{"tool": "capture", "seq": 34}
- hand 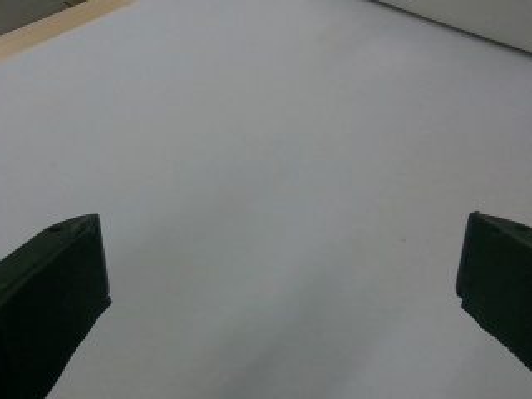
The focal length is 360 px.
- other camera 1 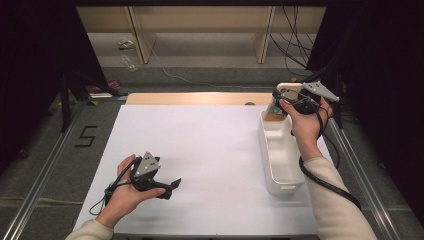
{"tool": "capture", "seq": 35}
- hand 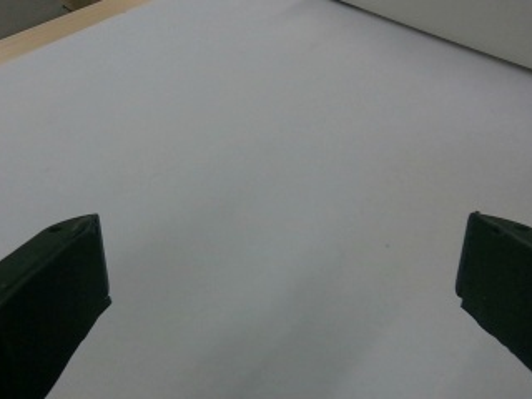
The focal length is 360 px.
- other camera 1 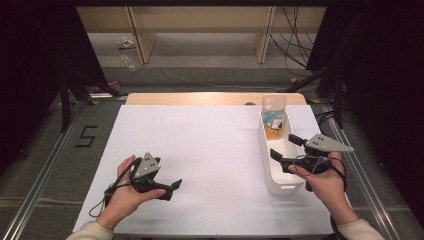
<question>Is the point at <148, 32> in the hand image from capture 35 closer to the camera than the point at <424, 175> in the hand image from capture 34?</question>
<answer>Nope</answer>
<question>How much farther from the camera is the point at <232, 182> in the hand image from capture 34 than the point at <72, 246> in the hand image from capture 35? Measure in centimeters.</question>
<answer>15.2 cm</answer>
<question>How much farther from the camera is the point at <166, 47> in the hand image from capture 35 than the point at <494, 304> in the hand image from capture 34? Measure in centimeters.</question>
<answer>25.2 cm</answer>
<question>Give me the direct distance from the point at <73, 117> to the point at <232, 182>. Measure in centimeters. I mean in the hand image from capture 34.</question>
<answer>13.8 cm</answer>
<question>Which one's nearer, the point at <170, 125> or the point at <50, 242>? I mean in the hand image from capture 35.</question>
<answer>The point at <50, 242></answer>
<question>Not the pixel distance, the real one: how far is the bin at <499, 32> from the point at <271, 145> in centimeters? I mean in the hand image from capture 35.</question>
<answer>20.8 cm</answer>
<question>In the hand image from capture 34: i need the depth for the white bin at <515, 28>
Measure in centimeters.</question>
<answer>28.6 cm</answer>
